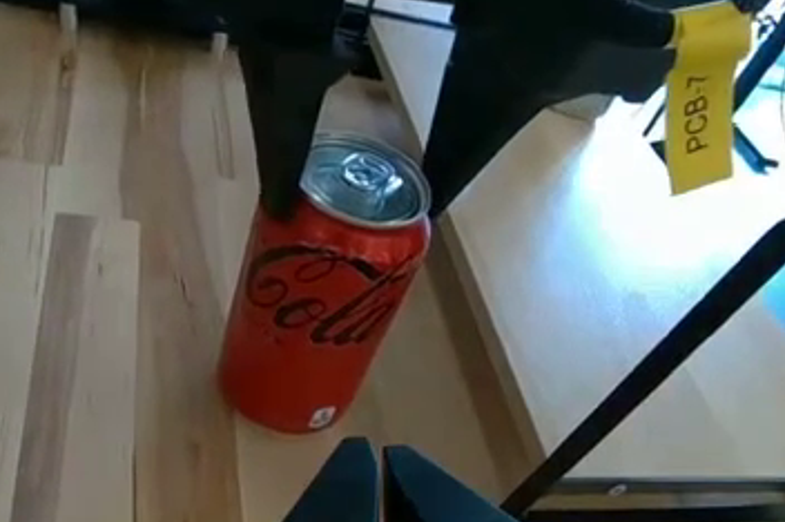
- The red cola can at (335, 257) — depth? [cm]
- about 24.9 centimetres
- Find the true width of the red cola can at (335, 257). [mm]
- about 60 millimetres
